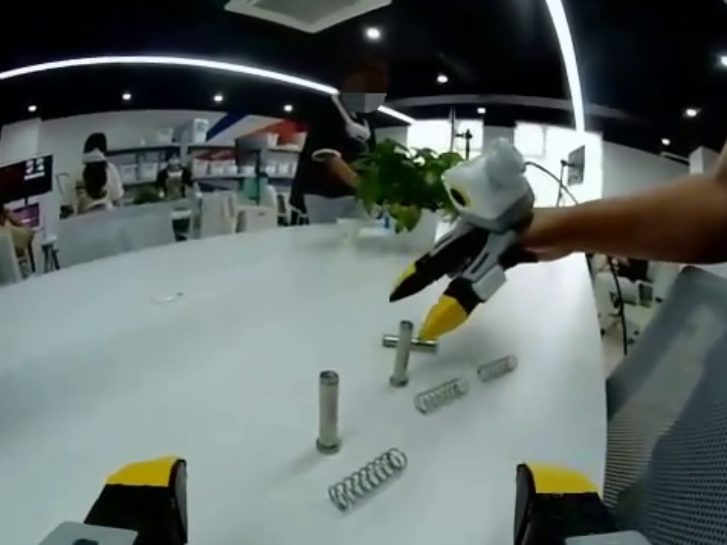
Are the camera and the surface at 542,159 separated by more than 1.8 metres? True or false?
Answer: True
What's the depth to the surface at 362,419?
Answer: 0.23 metres
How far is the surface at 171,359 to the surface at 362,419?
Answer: 0.21 metres
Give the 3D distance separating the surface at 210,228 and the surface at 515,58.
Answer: 3.95 metres
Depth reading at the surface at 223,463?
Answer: 0.17 metres
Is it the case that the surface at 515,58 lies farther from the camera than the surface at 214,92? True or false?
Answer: False
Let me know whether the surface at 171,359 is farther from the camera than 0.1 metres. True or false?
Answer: True
